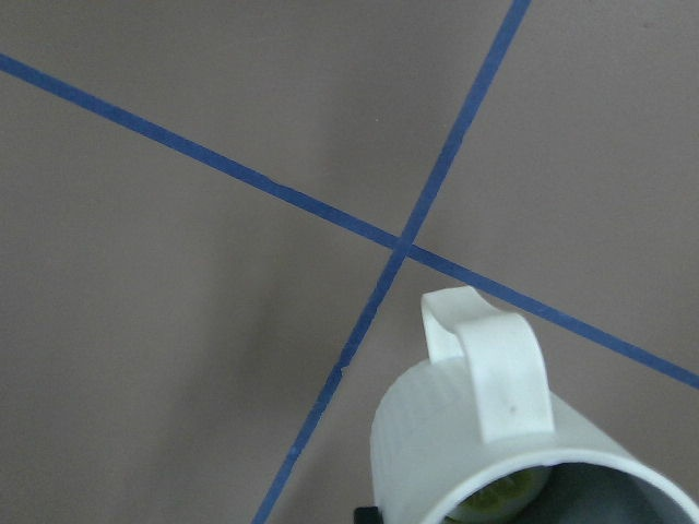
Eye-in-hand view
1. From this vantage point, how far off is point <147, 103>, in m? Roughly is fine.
Point <147, 103> sits about 0.32 m away.
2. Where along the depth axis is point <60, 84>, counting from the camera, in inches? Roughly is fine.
Point <60, 84> sits about 13 in away.
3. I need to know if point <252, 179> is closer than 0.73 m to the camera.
Yep.
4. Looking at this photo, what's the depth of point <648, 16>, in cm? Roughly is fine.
The depth is 30 cm.
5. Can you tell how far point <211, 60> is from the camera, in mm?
About 313 mm.
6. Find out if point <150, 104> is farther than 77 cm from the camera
Nope.
